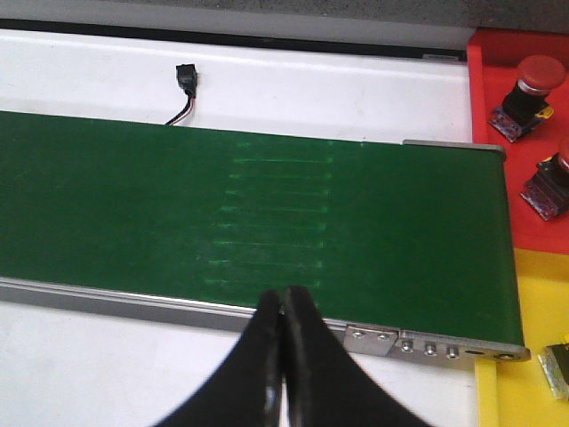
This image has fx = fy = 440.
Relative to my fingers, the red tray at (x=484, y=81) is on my right.
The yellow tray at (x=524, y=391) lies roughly 285 mm from the fingertips.
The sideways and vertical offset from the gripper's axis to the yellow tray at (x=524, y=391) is 171 mm right and 169 mm down.
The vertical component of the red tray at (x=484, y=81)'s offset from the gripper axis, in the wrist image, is 28 mm up.
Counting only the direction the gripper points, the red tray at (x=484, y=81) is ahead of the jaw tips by 383 mm.
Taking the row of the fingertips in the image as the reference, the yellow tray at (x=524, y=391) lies below it.
